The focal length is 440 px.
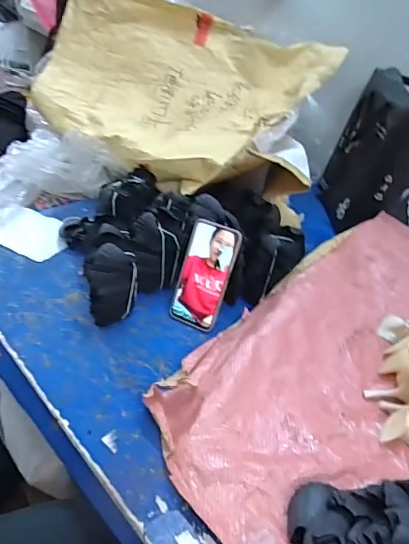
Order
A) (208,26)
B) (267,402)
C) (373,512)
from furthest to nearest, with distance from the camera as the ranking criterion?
(208,26) → (267,402) → (373,512)

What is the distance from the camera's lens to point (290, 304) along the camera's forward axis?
0.679 meters

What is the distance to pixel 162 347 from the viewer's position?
0.664m

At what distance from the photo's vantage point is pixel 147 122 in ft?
3.418

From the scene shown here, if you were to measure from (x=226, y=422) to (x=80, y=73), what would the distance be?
0.953 meters

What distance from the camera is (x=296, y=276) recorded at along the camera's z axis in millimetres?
727

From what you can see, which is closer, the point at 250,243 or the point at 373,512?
the point at 373,512

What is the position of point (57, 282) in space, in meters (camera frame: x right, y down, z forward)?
(-0.256, 0.019, 0.766)

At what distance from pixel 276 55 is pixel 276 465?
934mm

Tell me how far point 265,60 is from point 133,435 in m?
0.920

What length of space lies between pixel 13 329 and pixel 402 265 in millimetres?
680

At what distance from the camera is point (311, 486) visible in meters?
0.482

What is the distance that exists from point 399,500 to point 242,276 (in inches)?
16.31

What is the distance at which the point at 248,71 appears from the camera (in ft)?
3.557

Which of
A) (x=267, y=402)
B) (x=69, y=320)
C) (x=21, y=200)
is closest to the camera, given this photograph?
(x=267, y=402)

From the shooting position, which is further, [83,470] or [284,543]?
[83,470]

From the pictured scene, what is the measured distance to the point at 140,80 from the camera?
1103 millimetres

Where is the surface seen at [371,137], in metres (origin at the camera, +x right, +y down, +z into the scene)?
(0.341, -0.274, 0.894)

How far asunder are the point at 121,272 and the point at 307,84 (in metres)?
0.565

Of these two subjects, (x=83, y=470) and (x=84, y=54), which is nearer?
(x=83, y=470)

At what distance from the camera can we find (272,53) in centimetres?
105.8

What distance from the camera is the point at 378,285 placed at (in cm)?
76.6

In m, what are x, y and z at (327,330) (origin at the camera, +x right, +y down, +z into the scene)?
(0.193, 0.092, 0.685)
